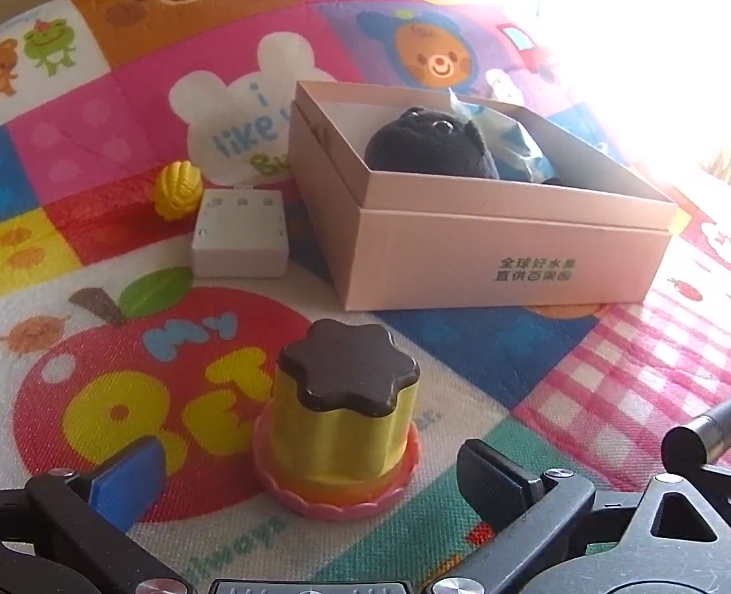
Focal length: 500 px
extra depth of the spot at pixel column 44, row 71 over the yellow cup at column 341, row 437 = 18.6 cm.
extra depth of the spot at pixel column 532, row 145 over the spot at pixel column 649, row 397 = 10.3 cm.
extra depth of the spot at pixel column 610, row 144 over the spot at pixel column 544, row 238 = 31.7 cm.
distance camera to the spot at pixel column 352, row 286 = 22.6 cm.
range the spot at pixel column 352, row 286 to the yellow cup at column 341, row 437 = 10.1 cm.
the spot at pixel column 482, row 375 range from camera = 21.2 cm.
